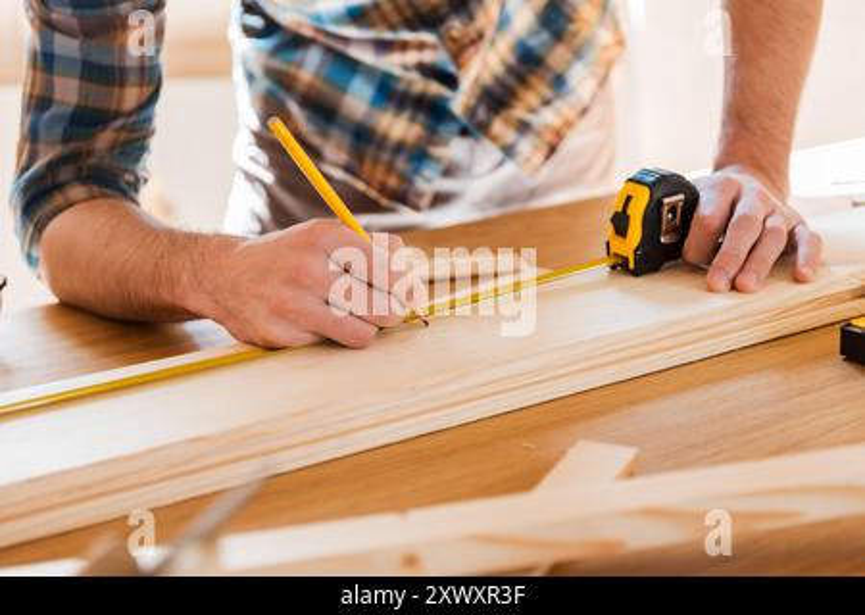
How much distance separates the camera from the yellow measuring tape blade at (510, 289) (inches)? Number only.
47.8

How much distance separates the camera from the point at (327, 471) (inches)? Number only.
40.6

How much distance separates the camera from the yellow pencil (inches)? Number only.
46.4

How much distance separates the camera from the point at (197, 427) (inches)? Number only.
40.5

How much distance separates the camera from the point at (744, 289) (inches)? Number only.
46.8

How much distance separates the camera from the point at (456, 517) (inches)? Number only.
35.6

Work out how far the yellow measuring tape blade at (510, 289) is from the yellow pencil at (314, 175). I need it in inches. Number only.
6.3

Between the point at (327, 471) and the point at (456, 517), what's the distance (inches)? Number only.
5.9

